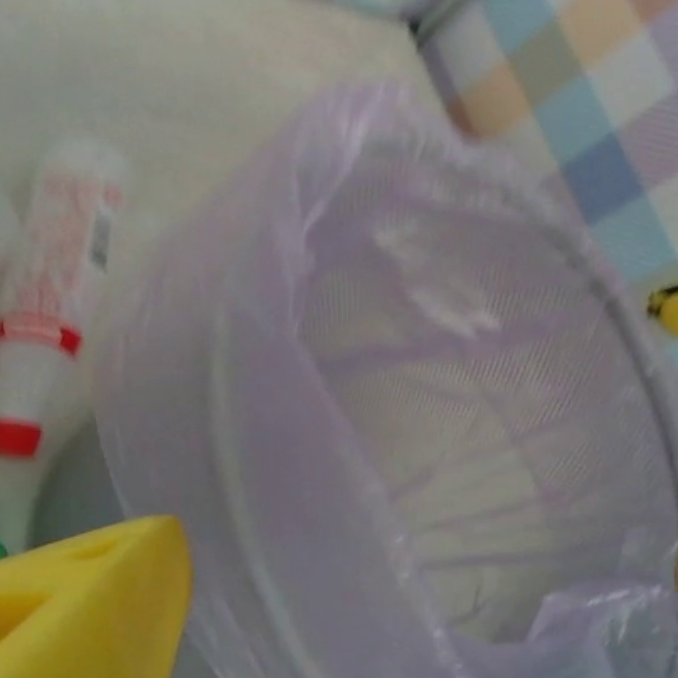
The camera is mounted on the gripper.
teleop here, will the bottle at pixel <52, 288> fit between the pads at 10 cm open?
Yes.
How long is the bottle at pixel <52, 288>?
20.1 cm.
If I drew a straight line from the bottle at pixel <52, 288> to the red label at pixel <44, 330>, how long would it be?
2.6 cm.
